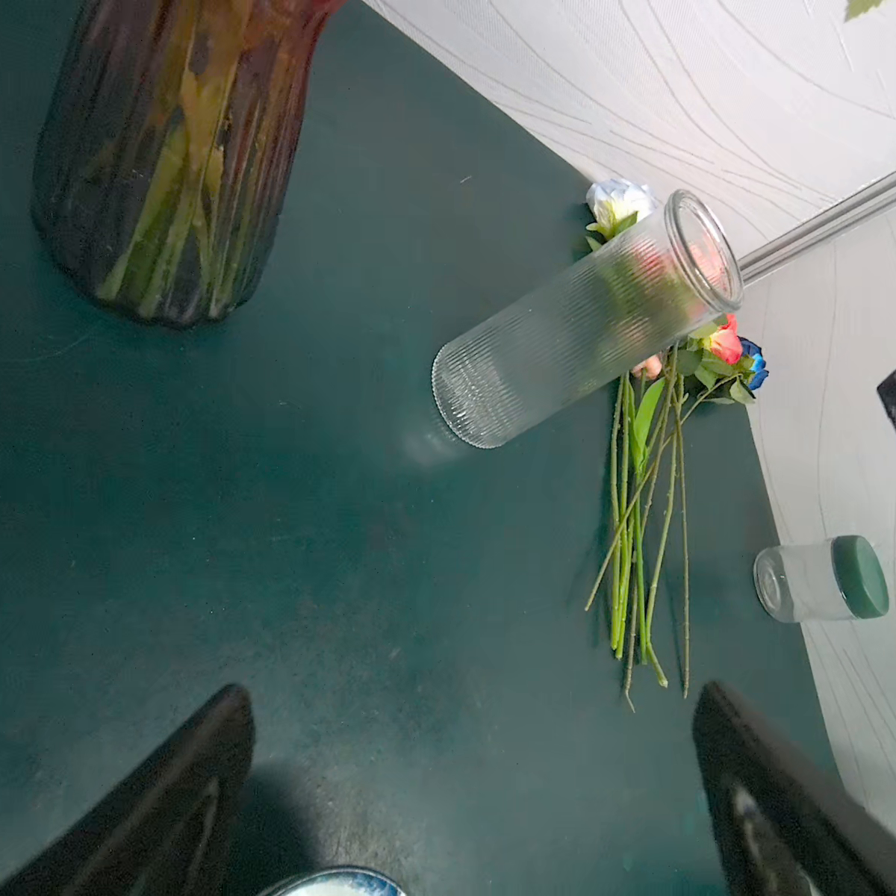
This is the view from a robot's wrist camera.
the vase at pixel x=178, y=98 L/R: Left
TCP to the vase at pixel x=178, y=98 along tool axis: 15.2 cm
